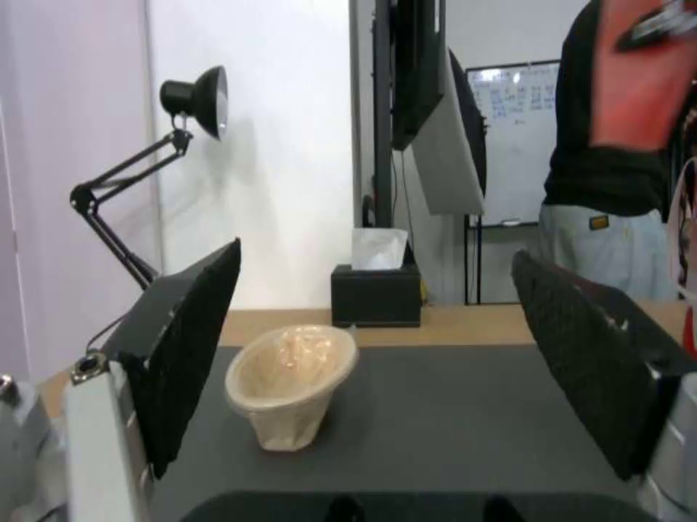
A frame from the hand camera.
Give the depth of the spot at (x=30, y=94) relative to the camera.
0.945 m

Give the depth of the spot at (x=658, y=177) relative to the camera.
1.055 m

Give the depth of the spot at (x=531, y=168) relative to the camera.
2.730 m

